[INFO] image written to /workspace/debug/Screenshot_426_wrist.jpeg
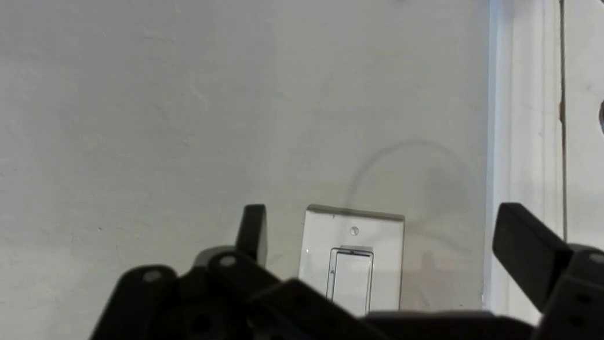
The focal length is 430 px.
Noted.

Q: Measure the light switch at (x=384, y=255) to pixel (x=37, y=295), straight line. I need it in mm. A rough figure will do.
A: 271 millimeters
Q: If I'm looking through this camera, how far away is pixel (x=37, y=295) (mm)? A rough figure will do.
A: 328 millimeters
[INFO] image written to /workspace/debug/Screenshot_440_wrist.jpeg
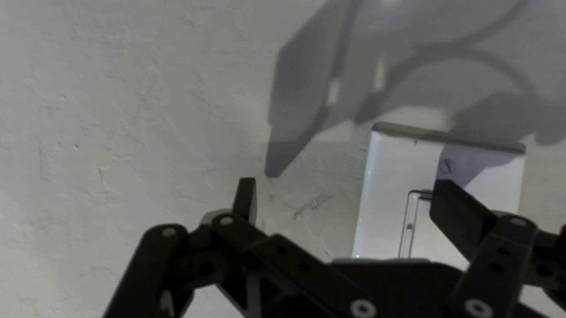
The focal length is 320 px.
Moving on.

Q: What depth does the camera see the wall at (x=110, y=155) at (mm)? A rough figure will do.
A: 184 millimeters
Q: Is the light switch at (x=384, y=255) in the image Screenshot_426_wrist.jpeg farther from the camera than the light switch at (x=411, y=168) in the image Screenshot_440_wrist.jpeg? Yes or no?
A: yes
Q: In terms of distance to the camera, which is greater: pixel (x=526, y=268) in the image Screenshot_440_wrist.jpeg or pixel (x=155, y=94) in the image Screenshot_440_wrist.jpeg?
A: pixel (x=155, y=94) in the image Screenshot_440_wrist.jpeg
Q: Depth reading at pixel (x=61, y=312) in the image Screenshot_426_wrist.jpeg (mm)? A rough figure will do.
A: 326 millimeters
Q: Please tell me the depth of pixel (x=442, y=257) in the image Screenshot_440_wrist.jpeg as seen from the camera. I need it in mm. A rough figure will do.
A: 165 millimeters
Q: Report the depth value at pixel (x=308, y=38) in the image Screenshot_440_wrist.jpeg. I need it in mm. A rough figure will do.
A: 178 millimeters
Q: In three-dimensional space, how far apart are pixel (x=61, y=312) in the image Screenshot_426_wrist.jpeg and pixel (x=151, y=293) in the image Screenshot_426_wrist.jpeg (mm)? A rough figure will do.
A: 283 millimeters
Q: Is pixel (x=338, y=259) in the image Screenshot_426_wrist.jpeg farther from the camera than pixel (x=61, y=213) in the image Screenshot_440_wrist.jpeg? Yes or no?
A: yes
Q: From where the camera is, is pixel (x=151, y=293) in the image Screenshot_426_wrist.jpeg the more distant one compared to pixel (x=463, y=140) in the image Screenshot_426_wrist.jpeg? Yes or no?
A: no
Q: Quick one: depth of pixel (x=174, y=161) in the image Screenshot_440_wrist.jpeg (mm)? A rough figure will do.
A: 182 millimeters
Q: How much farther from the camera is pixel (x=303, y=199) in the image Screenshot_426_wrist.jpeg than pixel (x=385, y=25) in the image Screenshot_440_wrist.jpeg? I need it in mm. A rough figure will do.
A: 172 millimeters
